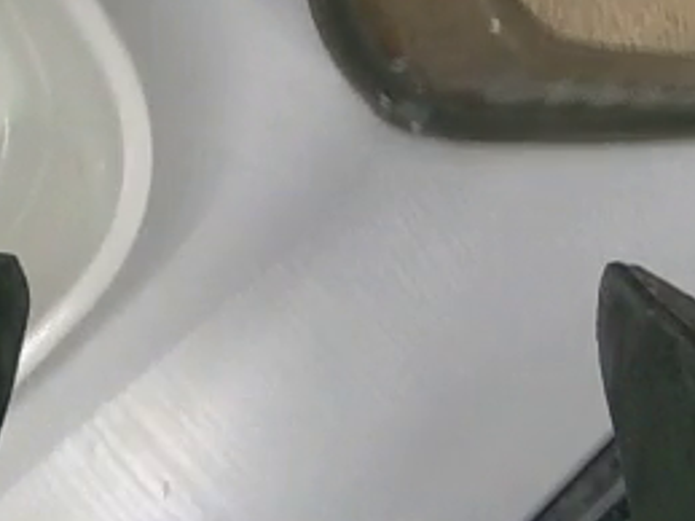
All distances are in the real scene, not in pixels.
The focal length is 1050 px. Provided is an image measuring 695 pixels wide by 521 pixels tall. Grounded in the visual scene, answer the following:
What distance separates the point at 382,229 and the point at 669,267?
0.475 ft

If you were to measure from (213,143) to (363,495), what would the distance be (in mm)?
155

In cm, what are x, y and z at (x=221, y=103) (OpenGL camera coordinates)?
(-4.6, 5.8, -38.0)

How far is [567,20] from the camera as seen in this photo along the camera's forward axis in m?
0.392

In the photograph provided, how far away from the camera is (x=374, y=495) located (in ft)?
1.427

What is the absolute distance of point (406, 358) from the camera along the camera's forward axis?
0.430 m

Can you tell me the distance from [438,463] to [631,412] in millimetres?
320

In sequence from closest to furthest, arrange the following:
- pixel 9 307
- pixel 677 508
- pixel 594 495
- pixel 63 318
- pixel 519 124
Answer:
pixel 677 508, pixel 9 307, pixel 63 318, pixel 519 124, pixel 594 495

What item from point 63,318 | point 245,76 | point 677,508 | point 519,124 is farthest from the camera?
point 245,76

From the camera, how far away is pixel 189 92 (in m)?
0.375

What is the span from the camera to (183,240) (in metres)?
0.385

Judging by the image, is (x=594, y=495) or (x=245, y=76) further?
(x=594, y=495)

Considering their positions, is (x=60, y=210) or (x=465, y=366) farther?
(x=465, y=366)

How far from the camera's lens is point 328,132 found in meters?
0.399

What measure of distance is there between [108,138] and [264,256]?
4.28 inches

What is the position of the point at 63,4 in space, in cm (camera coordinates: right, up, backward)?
(-7.7, 7.0, -28.0)

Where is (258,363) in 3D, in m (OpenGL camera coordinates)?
(-0.034, -0.038, -0.405)

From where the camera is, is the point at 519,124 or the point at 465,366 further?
the point at 465,366

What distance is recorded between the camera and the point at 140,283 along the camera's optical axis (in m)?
0.381

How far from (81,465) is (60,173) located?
0.106 metres

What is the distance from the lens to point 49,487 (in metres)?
0.382

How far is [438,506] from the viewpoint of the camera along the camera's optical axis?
1.471 feet

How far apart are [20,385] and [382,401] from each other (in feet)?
0.463
